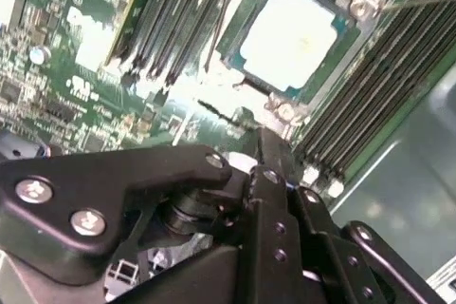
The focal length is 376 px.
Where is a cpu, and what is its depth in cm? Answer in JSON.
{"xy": [300, 27], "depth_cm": 20.6}
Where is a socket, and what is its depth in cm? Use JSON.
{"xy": [364, 1], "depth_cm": 20.0}
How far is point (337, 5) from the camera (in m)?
0.20
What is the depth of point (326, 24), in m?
0.21
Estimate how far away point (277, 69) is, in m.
0.22
